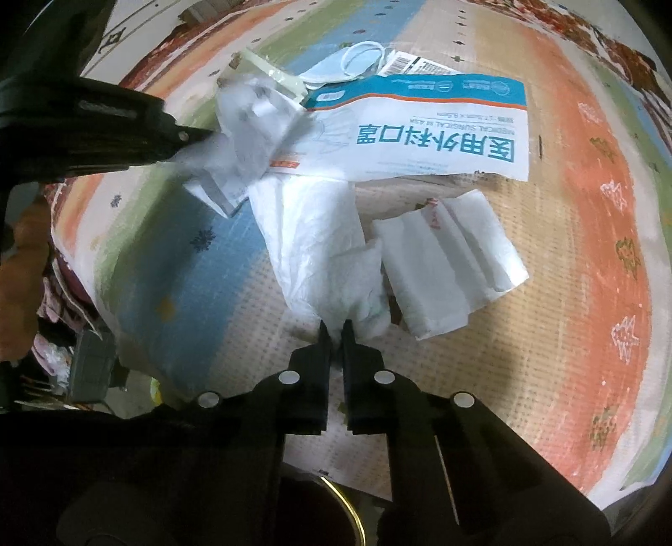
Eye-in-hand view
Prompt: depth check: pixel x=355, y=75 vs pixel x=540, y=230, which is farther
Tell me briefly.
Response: That would be pixel x=355, y=75.

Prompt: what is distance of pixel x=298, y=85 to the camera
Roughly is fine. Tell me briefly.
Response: The depth is 159 mm.

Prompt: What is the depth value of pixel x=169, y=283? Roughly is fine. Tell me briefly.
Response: Roughly 166 mm from the viewpoint.

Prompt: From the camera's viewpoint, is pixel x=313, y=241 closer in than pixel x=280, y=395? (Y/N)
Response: N

